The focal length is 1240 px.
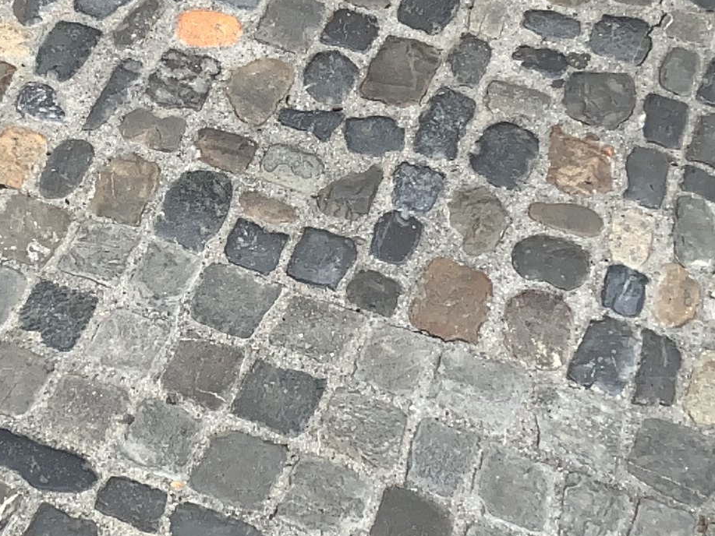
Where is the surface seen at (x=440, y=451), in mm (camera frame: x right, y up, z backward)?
(101, -224, -1547)

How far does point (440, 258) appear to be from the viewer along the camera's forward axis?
170cm

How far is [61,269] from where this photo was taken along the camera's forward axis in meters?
1.64

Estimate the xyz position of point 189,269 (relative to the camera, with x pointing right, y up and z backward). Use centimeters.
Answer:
(-23, 0, -165)

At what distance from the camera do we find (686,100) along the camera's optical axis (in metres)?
1.88

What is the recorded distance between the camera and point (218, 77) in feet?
6.01

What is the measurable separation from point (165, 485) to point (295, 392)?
0.20 meters

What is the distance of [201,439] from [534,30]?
2.78 ft

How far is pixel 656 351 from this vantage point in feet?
5.42

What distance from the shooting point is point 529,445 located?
61.5 inches

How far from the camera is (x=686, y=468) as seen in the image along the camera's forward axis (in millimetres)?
1565

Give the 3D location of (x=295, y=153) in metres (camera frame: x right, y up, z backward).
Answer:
(-0.09, 0.16, -1.77)

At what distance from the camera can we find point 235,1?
1919 millimetres

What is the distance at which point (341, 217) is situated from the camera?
1714 mm
